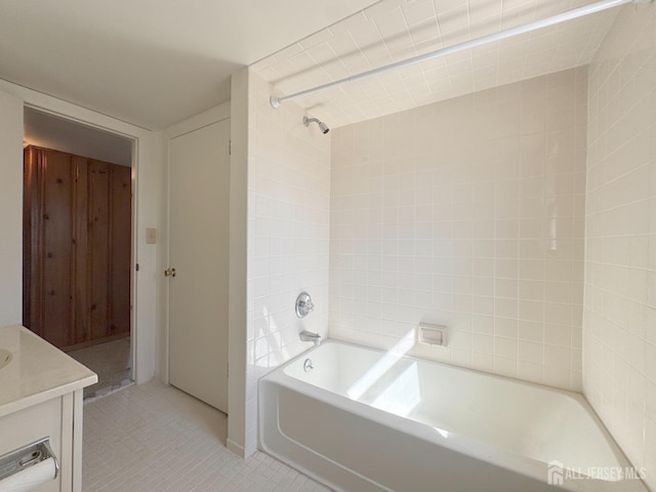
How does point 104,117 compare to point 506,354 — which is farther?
point 104,117

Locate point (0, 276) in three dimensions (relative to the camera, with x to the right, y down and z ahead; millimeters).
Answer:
(-1821, 168, 1440)

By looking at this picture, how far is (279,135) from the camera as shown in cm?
162

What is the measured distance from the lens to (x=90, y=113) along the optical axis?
74.1 inches

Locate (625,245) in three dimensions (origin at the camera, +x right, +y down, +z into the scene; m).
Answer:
(1.15, 0.00, 1.00)

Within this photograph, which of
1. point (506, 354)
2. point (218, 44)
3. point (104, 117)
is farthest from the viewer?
point (104, 117)

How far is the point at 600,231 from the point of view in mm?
1198

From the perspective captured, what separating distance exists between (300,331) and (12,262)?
1735 millimetres

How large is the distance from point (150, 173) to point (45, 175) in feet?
4.69

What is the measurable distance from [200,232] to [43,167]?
7.08ft

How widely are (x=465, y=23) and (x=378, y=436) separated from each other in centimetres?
183

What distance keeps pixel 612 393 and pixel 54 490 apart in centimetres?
201

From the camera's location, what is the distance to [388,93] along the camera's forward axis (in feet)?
5.31

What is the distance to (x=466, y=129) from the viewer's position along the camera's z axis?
1612 mm

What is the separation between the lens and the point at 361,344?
196 cm

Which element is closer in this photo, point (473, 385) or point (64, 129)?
point (473, 385)

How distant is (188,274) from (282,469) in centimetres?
144

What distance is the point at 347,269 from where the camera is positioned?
6.66 ft

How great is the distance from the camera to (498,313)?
152 cm

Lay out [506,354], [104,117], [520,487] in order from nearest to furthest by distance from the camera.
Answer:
[520,487] < [506,354] < [104,117]

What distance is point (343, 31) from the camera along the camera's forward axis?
3.84 ft

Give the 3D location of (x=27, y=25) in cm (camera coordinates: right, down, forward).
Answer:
(-133, -97, 114)

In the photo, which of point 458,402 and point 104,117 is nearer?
point 458,402
